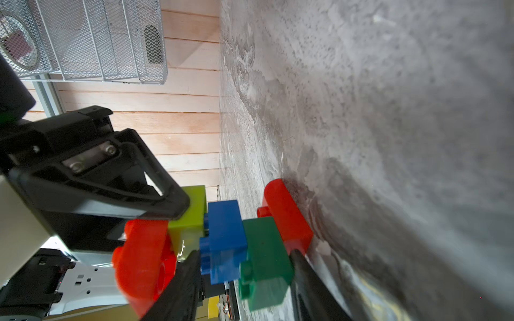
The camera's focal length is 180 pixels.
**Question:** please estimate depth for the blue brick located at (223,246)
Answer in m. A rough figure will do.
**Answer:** Estimated at 0.09 meters.

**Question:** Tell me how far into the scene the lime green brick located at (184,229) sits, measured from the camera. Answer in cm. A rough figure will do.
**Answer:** Estimated at 10 centimeters.

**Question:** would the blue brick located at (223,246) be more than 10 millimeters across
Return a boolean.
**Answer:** true

